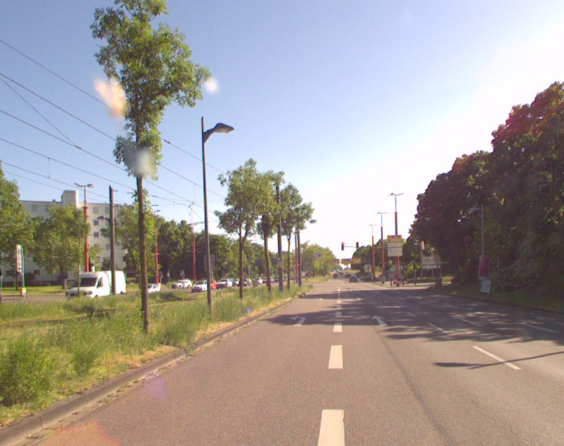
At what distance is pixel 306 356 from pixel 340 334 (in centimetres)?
407

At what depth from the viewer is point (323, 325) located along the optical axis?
16.5 meters

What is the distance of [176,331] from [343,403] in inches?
205

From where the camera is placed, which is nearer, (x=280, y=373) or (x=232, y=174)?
(x=280, y=373)

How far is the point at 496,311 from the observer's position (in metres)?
21.9

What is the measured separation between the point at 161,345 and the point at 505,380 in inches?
243

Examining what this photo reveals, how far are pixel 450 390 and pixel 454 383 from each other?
1.56 feet

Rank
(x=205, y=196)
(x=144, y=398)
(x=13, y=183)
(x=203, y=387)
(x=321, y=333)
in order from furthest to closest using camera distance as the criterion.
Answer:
(x=13, y=183), (x=205, y=196), (x=321, y=333), (x=203, y=387), (x=144, y=398)

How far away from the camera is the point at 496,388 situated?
6945mm

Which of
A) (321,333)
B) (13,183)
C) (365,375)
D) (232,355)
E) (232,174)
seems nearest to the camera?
(365,375)

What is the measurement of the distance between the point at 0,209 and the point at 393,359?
22.1 metres

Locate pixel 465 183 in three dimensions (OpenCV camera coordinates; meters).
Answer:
(16.71, -3.48, 48.28)

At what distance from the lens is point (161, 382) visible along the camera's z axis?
25.2ft

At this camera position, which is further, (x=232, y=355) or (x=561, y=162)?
(x=561, y=162)

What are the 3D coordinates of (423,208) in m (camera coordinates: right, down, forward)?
(14.08, -1.35, 52.78)

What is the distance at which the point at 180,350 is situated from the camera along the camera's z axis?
400 inches

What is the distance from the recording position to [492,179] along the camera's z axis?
1195 inches

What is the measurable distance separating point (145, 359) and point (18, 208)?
20.0 meters

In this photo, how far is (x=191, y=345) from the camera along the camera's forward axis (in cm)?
1073

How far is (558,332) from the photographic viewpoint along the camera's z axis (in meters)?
13.8

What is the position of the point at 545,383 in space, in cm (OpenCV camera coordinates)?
(372, 223, 718)

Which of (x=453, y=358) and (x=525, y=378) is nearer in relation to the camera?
(x=525, y=378)

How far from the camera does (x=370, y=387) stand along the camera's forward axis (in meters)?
7.14
